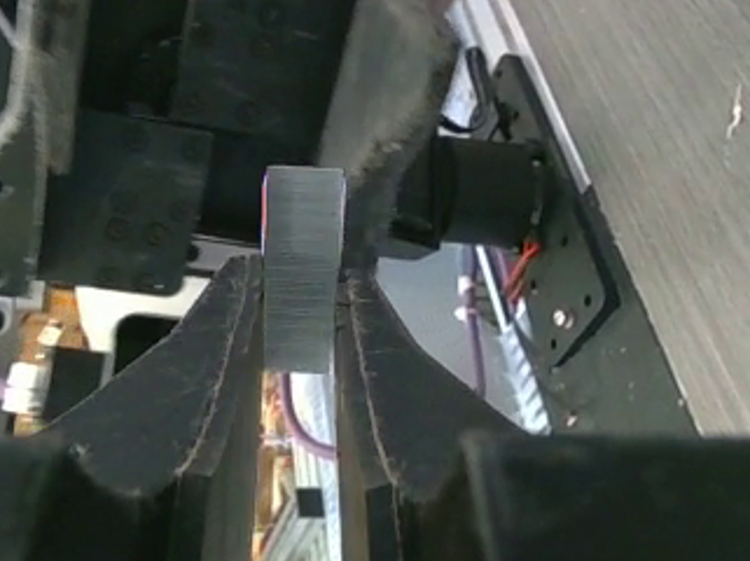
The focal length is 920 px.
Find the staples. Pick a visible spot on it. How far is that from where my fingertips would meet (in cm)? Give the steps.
Where the fingertips would meet: at (299, 278), depth ≈ 14.9 cm
Staples: at (309, 227), depth ≈ 14.7 cm
Forward = object depth - fingertip depth = 14.7 - 14.9 = -0.2 cm
Right of the fingertips ≈ 0.2 cm
Down from the fingertips ≈ -0.8 cm
Distance = √(forward² + right² + down²) = √((-0.2)² + 0.2² + (-0.8)²) = 0.8 cm
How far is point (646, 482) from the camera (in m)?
0.033
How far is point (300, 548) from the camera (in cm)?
93.3
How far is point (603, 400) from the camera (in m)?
0.460
